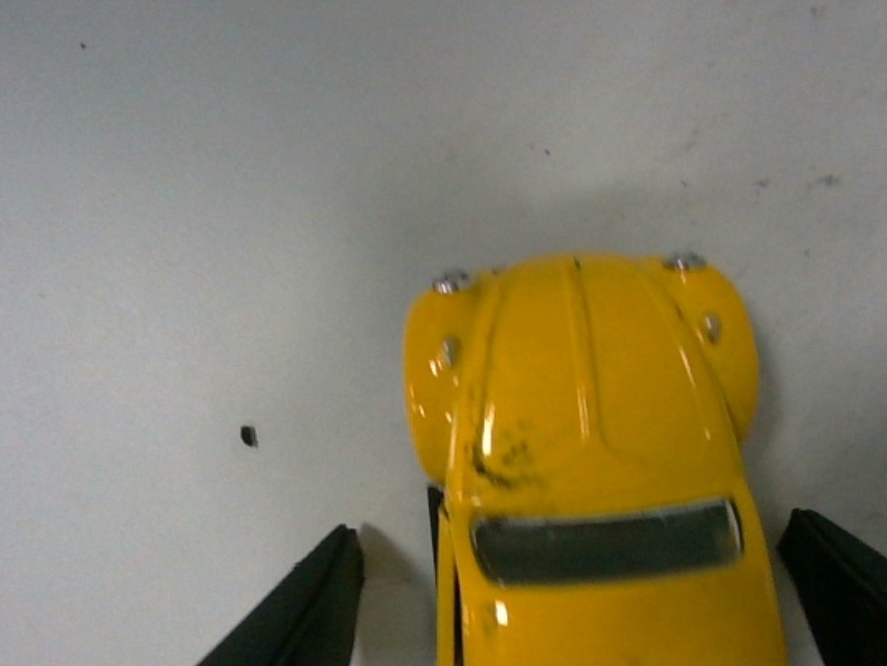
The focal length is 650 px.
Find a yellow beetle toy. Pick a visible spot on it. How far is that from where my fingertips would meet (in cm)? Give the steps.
Where the fingertips would meet: pixel (542, 535), depth ≈ 10.0 cm
Yellow beetle toy: pixel (599, 513), depth ≈ 7.8 cm
Ahead = object depth − fingertip depth = 7.8 − 10.0 = -2.2 cm
Right of the fingertips ≈ 0.5 cm
Down from the fingertips ≈ -0.8 cm
Straight-line distance = √(ahead² + right² + down²) = √((-2.2)² + 0.5² + (-0.8)²) = 2.4 cm
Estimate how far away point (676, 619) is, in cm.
7.6
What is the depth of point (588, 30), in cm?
10.5
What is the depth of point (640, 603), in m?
0.08
